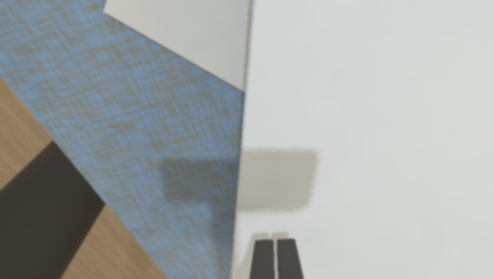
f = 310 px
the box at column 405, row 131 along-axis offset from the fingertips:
1.5 centimetres
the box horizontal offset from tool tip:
right 4.9 centimetres
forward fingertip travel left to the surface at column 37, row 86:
6.6 centimetres
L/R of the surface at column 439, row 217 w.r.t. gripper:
right
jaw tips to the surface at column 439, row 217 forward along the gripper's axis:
1.2 centimetres
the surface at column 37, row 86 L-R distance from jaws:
left 11.2 centimetres
